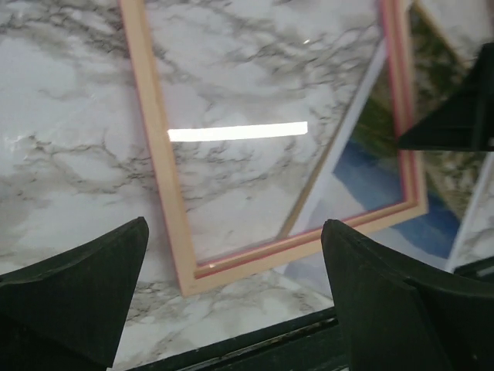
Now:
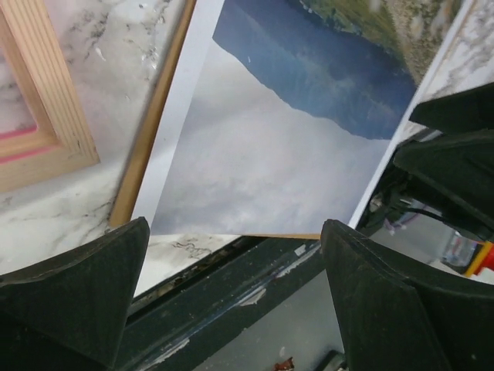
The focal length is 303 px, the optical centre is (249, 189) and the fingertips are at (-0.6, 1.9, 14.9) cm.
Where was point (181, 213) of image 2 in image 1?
[304, 267]
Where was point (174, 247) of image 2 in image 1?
[293, 296]
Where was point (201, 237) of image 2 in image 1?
[310, 295]
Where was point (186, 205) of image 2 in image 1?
[307, 263]
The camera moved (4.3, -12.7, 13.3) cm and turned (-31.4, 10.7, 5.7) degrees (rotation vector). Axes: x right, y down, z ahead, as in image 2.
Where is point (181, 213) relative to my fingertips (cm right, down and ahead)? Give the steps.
Match in image 1: (304, 267)
Lens distortion: small
Without the rotation = (304, 267) rotated by (31.4, -10.7, -5.7) degrees = (245, 93)
Disparity in y = 93 - 213 = -120 px
Pixels from centre = 93 - 189 = -96 px
Depth = (focal length * move down - pixels from centre * move ahead) / disparity = (303 * (-12.7) - (-96) * 13.3) / (-120) = (-3848.1 - (-1276.8)) / (-120) = -2571.3 / (-120) = 21.4 cm
Right of the camera = (x - centre x) * depth / focal length = (181 - 249) * 21.4 / 303 = -4.8 cm
Down from the camera = (y - centre y) * depth / focal length = (213 - 189) * 21.4 / 303 = 1.7 cm
From the fingertips = (right, down, depth) - fingertips = (-4.8, 1.7, 21.4) - (-0.6, 1.9, 14.9) = (-4.2, -0.2, 6.5) cm
Between the fingers? no
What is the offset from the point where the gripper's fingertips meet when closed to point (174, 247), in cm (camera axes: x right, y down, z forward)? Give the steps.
Match in image 1: (293, 296)
Lens distortion: small
Without the rotation = (293, 296) rotated by (31.4, -10.7, -5.7) degrees = (236, 123)
Disparity in y = 123 - 247 = -124 px
Pixels from centre = 123 - 189 = -66 px
Depth = (focal length * move down - pixels from centre * move ahead) / disparity = (303 * (-12.7) - (-66) * 13.3) / (-124) = (-3848.1 - (-877.8)) / (-124) = -2970.3 / (-124) = 24.0 cm
Right of the camera = (x - centre x) * depth / focal length = (174 - 249) * 24.0 / 303 = -5.9 cm
Down from the camera = (y - centre y) * depth / focal length = (247 - 189) * 24.0 / 303 = 4.6 cm
From the fingertips = (right, down, depth) - fingertips = (-5.9, 4.6, 24.0) - (-0.6, 1.9, 14.9) = (-5.3, 2.7, 9.1) cm
Between the fingers? no
